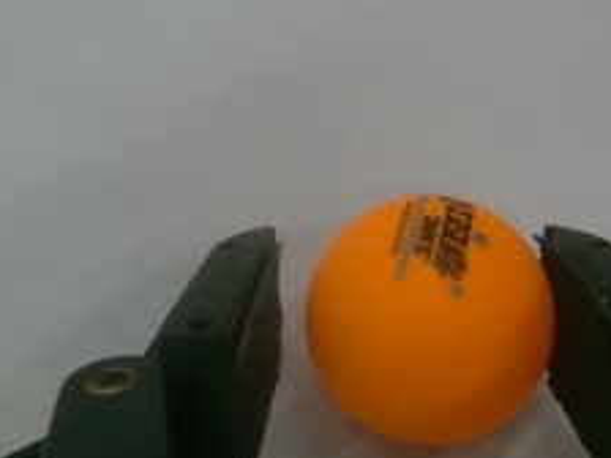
[INFO] which nearer the spot at pixel (609, 233) vs the spot at pixel (475, 25): The spot at pixel (609, 233).
[INFO] the spot at pixel (309, 331) depth from viewpoint: 7.8 centimetres.
[INFO] depth difference (the spot at pixel (203, 164) farther than the spot at pixel (282, 331)): 3.7 centimetres.
[INFO] farther one between the spot at pixel (145, 85) and the spot at pixel (486, 429): The spot at pixel (145, 85).
[INFO] 3D distance between the spot at pixel (145, 85) and the spot at pixel (309, 331): 9.8 centimetres.
